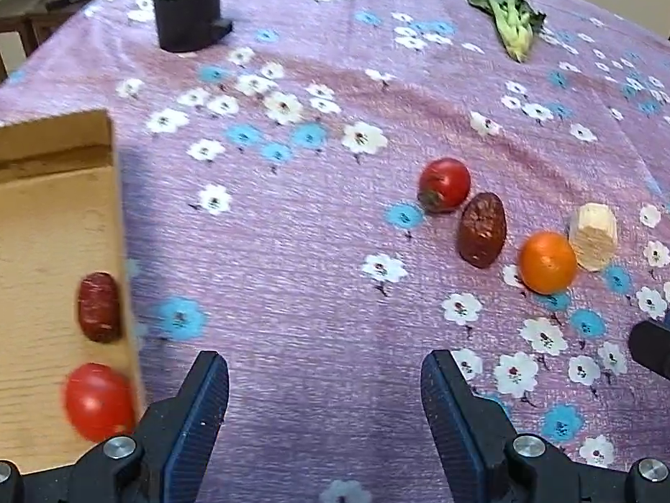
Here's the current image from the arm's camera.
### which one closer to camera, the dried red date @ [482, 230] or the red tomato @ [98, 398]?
the red tomato

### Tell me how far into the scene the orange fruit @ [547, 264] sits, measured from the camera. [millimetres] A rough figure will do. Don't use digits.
two hundred eight millimetres

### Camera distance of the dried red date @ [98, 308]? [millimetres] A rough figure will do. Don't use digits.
one hundred seventy-three millimetres

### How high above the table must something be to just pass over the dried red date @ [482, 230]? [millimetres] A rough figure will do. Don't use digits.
twenty-one millimetres

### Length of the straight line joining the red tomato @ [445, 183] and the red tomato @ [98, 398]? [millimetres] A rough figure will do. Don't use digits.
one hundred ninety-five millimetres

